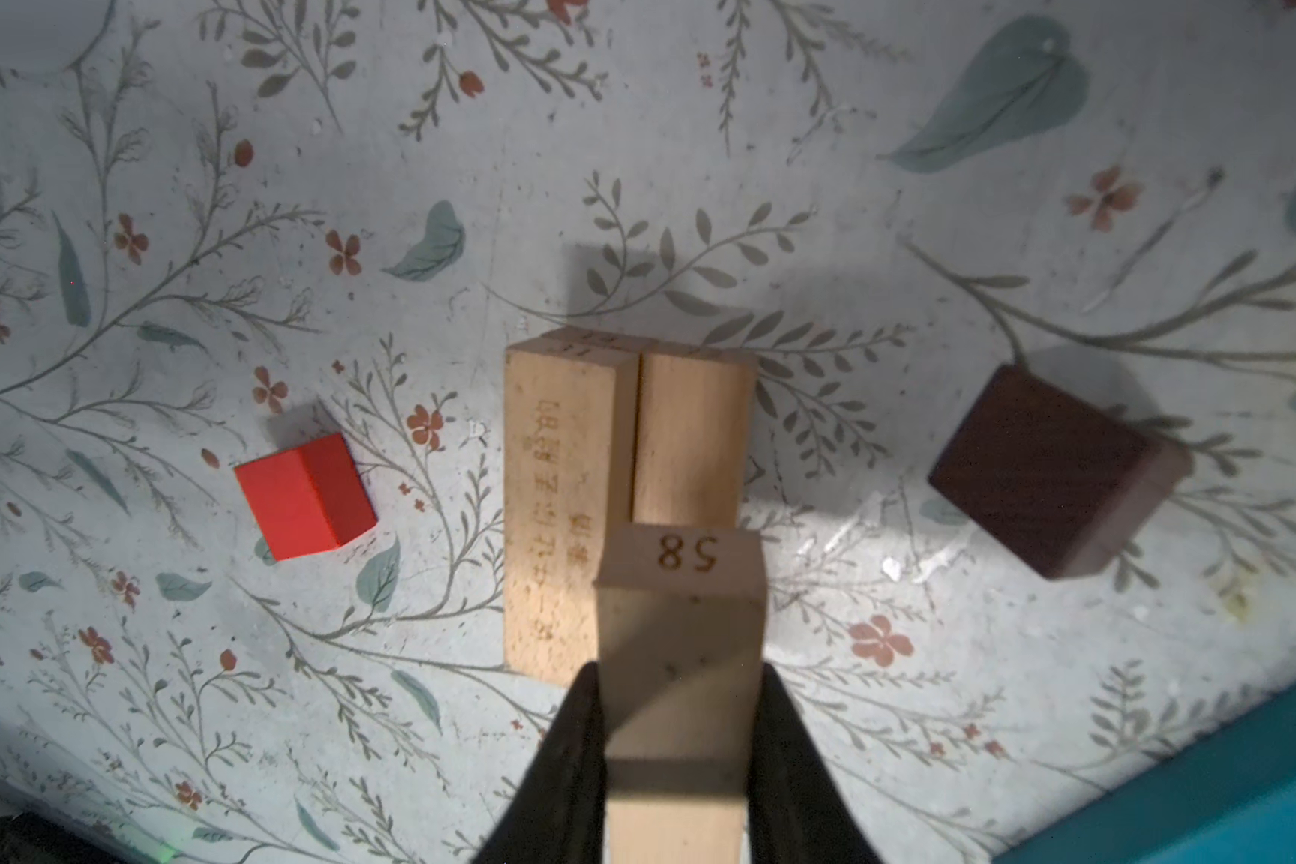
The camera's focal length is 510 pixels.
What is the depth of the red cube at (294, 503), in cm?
14.6
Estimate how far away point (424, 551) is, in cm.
16.0
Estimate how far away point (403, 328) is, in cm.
14.1
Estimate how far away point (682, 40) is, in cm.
10.6
